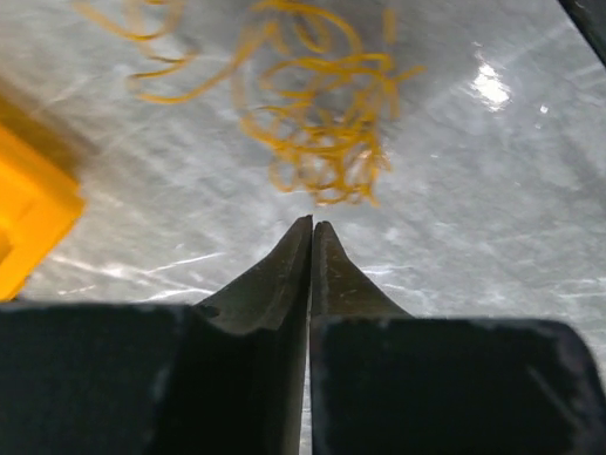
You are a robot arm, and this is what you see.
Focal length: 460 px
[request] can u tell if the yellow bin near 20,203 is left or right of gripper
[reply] left
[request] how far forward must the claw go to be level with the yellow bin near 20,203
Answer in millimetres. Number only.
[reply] 28
